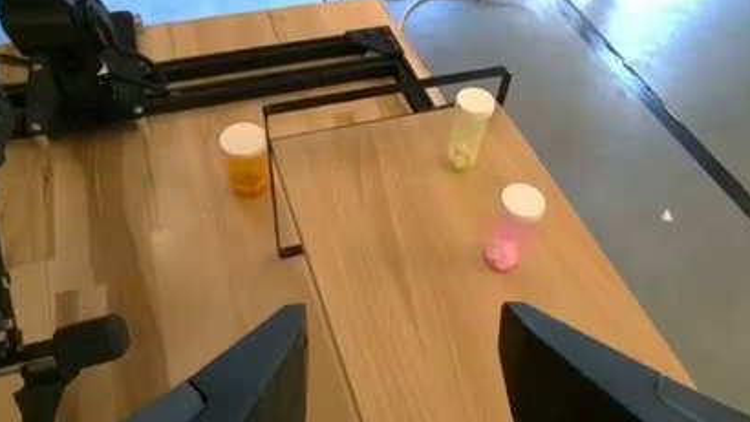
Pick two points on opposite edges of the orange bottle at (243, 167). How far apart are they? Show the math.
Physical size ≈ 7.5 cm
Opposite edges: (241, 122), (245, 195)
Apparent size = √((245 − 241)² + (195 − 122)²) = 73 px
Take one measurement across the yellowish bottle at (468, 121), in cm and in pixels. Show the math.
Physical size ≈ 6.3 cm
Opposite edges: (451, 166), (482, 87)
Apparent size = √((482 − 451)² + (166 − 87)²) = 85 px
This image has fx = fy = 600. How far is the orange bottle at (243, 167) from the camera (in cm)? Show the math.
Distance = focal length × physical size ÷ apparent size = 600 × 7.5 ÷ 73 = 61.6 cm
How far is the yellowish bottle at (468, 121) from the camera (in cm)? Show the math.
Distance = focal length × physical size ÷ apparent size = 600 × 6.3 ÷ 85 = 44.5 cm
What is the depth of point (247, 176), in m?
0.599
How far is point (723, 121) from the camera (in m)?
2.063
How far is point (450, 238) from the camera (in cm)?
41.3
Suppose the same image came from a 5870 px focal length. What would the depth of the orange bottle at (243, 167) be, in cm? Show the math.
Distance = focal length × physical size ÷ apparent size = 5870 × 7.5 ÷ 73 = 603.1 cm
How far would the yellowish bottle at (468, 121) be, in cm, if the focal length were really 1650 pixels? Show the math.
Distance = focal length × physical size ÷ apparent size = 1650 × 6.3 ÷ 85 = 122.3 cm
